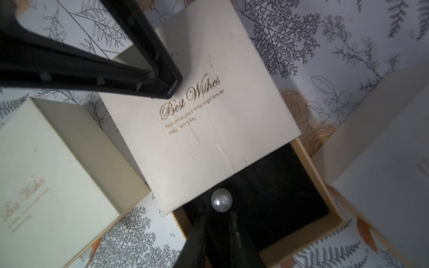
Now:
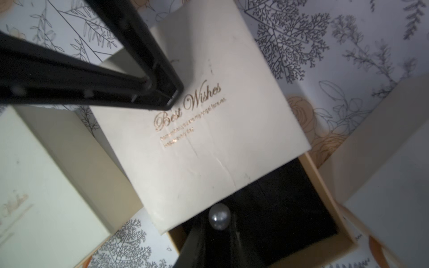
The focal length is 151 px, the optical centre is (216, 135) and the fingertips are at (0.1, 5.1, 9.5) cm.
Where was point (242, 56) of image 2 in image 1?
[239, 52]
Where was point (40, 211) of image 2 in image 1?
[56, 195]
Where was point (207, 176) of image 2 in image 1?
[207, 160]
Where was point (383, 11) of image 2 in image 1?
[369, 12]
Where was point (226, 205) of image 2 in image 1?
[227, 190]
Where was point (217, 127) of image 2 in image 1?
[216, 116]
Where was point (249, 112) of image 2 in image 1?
[245, 102]
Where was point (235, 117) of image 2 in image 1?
[233, 107]
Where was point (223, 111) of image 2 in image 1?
[223, 101]
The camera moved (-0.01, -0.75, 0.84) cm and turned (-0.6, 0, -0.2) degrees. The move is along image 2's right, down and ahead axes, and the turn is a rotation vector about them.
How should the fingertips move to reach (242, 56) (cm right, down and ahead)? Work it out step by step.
In image 1: (239, 52)
Lens distortion: small
Corrected for the turn = (239, 52) rotated by (0.6, 0, 0.2) degrees = (239, 50)
Shift in y = 50 - 56 = -6 px, too small to triangulate
Estimated depth ~ 7.9 cm
Right of the camera ~ 1.4 cm
Down from the camera ~ -3.9 cm
From the fingertips = (right, down, depth) - fingertips = (1.4, -3.9, 7.9) - (0.1, 5.1, 9.5) = (1.3, -9.0, -1.6) cm
Is that point where the fingertips would close? no
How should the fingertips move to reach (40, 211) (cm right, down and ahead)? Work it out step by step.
In image 1: (56, 195)
Lens distortion: small
Corrected for the turn = (56, 195) rotated by (0.6, 0, 0.2) degrees = (56, 193)
Shift in y = 193 - 211 = -18 px
Pixels from centre = 193 - 135 = 58 px
Depth = (focal length * move down - pixels from centre * move ahead) / shift = (151 * (-0.75) - 58 * 0.84) / (-18) = (-113.25 - 48.72) / (-18) = -161.97 / (-18) = 9.0 cm
Right of the camera ~ -10.5 cm
Down from the camera ~ 4.3 cm
From the fingertips = (right, down, depth) - fingertips = (-10.5, 4.3, 9.0) - (0.1, 5.1, 9.5) = (-10.6, -0.8, -0.5) cm
Is that point where the fingertips would close? no
